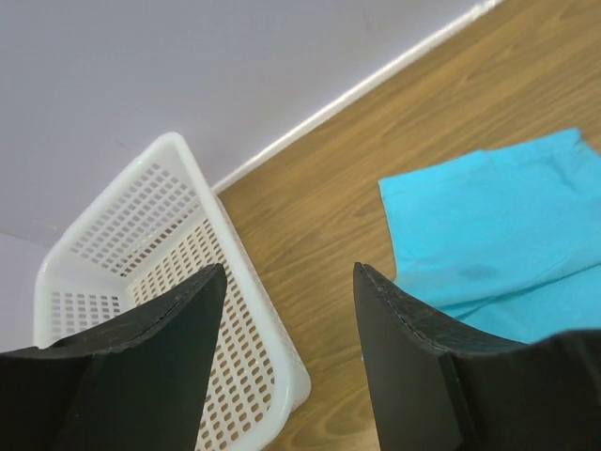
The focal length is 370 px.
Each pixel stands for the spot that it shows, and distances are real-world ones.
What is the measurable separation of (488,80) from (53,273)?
1.747 feet

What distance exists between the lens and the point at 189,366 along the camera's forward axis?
0.102 metres

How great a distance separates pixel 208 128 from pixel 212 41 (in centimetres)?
10.5

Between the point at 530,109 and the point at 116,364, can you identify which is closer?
the point at 116,364

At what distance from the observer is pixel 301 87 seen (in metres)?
0.428

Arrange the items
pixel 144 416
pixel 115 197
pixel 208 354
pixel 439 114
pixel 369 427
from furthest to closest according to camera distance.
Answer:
pixel 115 197 > pixel 439 114 > pixel 369 427 > pixel 208 354 > pixel 144 416

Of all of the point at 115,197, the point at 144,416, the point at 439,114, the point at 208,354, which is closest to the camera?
the point at 144,416

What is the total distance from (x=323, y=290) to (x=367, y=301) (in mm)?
244

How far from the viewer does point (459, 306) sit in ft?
0.913

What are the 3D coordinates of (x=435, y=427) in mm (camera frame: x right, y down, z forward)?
(24, 35, 65)

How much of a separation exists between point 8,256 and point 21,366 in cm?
54.6

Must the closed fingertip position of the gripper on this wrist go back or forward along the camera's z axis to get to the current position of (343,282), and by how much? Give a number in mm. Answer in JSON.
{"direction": "forward", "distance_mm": 201}

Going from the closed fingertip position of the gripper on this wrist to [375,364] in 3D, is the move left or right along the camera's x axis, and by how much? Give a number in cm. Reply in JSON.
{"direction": "right", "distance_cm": 2.6}

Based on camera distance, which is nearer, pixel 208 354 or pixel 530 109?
pixel 208 354

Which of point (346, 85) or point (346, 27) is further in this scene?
point (346, 85)

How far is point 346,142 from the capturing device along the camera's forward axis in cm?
41.5

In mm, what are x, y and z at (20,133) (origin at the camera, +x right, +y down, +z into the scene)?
(-296, -101, 381)

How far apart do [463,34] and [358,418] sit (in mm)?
394

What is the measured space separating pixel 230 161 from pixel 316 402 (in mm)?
314

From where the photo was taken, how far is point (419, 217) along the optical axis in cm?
33.5

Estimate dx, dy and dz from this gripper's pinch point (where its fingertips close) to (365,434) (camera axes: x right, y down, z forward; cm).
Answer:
(5.6, 14.6, 14.0)

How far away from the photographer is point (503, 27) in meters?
0.365

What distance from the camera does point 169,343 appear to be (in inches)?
3.45

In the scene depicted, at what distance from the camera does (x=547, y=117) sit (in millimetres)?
309

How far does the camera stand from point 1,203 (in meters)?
0.441

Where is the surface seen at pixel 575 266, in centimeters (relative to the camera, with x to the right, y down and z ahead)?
(18.9, 2.5, 25.3)

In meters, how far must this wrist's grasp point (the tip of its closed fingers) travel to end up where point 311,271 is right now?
0.226
